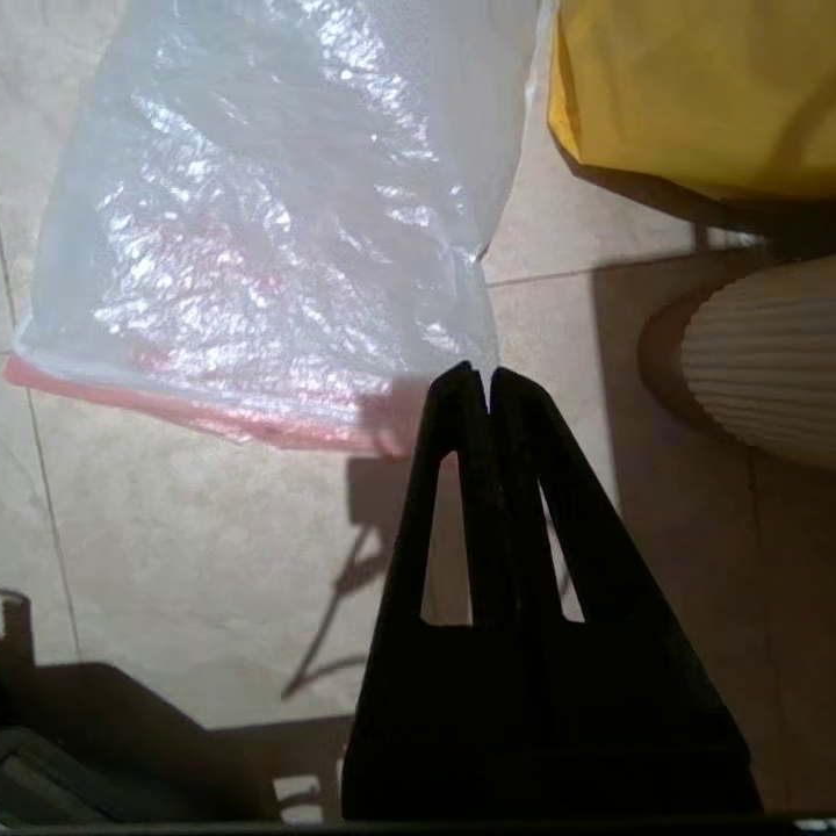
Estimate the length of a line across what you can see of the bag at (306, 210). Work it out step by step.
True size ≈ 32.9 cm
Edge pixels: (56, 180), (492, 233)
Size in the image = √((492 - 56)² + (233 - 180)²) = 439 px
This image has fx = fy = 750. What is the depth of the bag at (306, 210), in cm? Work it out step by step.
Distance = focal length · true size / size in the image = 750 · 32.9 / 439 = 56.2 cm
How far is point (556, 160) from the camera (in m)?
0.659
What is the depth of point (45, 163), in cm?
60.8
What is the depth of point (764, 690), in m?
0.688
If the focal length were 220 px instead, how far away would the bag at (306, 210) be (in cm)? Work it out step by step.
Distance = focal length · true size / size in the image = 220 · 32.9 / 439 = 16.5 cm
